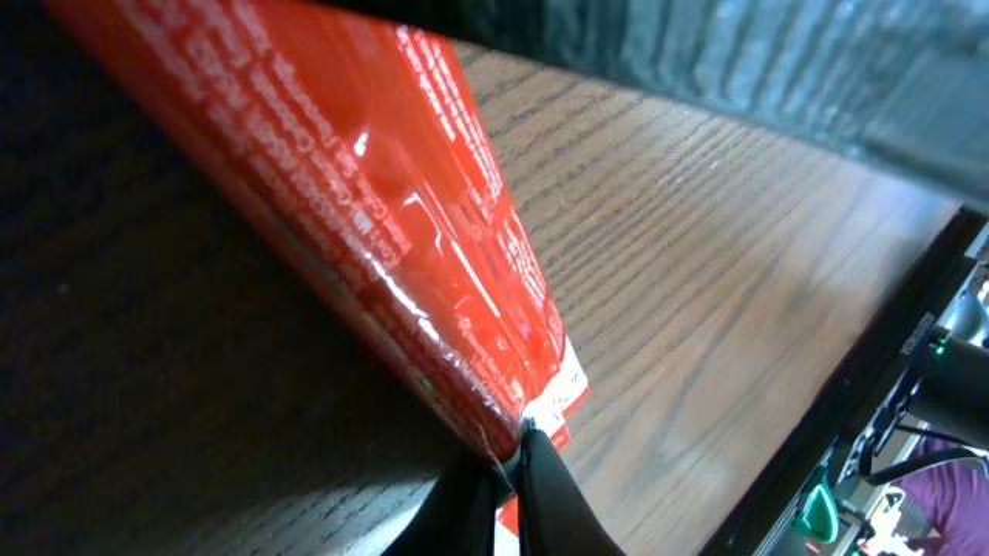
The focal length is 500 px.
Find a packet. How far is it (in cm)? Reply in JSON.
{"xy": [401, 232], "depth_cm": 5.9}
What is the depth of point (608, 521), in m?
0.16
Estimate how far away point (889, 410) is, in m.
0.34
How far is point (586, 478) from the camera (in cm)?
13.5
